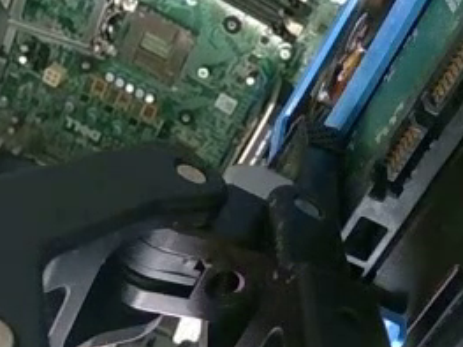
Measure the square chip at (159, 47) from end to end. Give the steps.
True size: about 4.2 cm
Edges: (128, 32), (186, 61)
Size in the image = sqrt((186 - 128)^2 + (61 - 32)^2) = 65 px
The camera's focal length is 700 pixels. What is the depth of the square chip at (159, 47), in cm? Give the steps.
Distance from the camera = focal length * true size / size in the image = 700 * 4.2 / 65 = 45.2 cm
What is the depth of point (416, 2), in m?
0.15
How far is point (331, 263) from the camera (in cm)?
10.7
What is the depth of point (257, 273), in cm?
11.4
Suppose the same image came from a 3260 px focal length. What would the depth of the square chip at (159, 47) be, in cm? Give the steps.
Distance from the camera = focal length * true size / size in the image = 3260 * 4.2 / 65 = 210.6 cm
